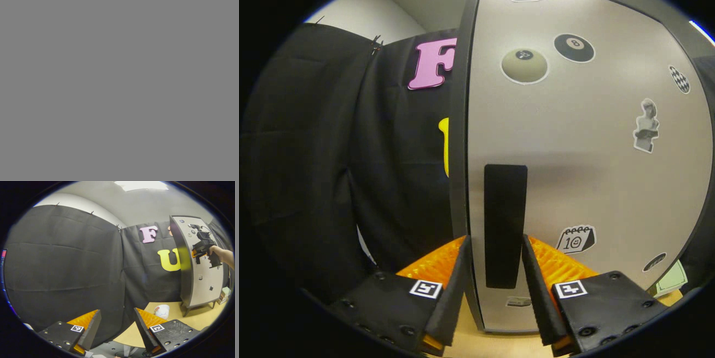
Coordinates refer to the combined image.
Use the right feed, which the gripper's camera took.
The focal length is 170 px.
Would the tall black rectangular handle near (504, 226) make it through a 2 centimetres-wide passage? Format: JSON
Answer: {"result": false}
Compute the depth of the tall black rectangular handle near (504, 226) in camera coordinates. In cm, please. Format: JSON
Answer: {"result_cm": 14.1}
